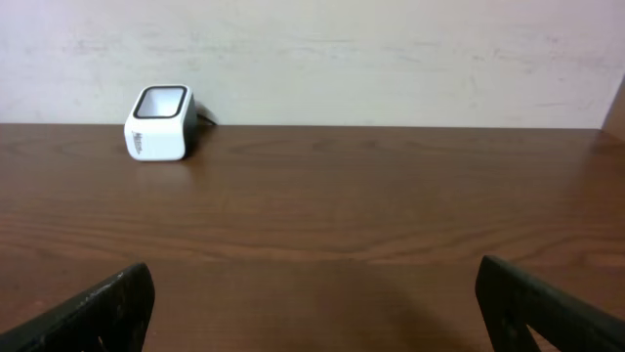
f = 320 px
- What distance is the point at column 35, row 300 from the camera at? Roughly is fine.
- 0.28 meters
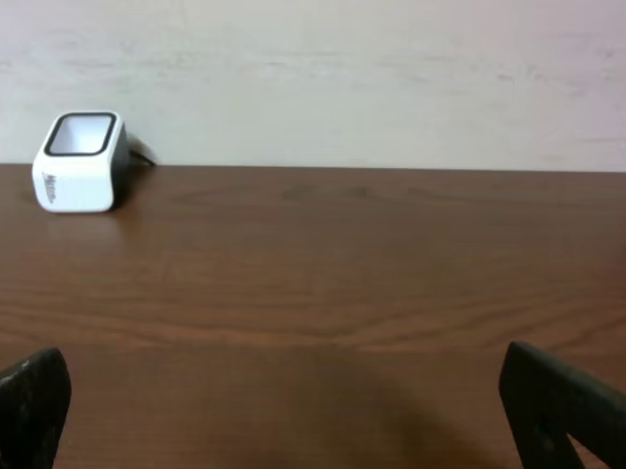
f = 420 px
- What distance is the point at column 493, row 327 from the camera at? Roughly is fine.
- 0.34 meters
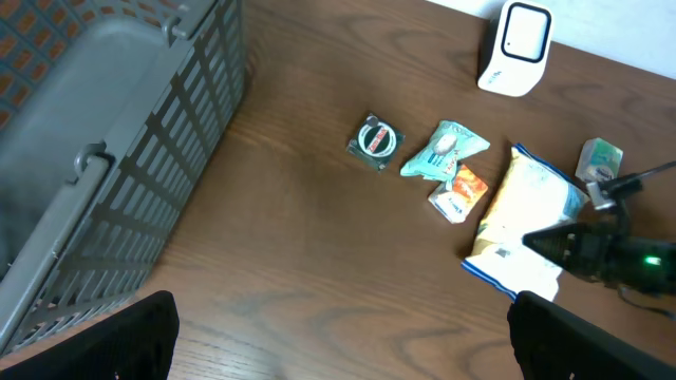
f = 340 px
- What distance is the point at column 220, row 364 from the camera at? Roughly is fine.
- 0.42 meters
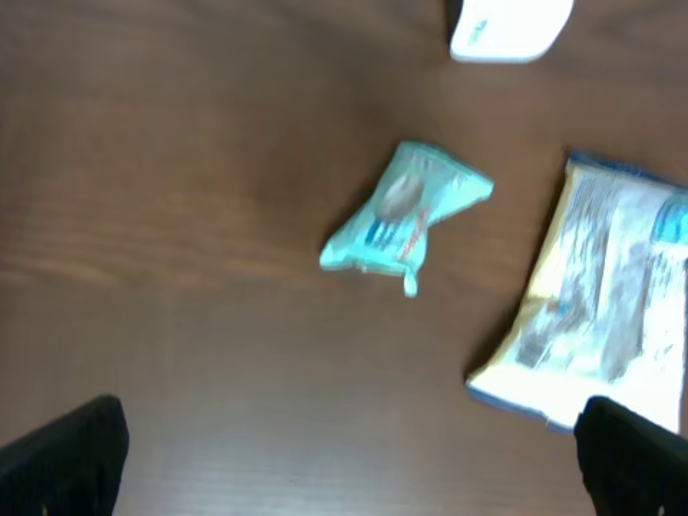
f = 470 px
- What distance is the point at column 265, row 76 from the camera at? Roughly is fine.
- 0.38 meters
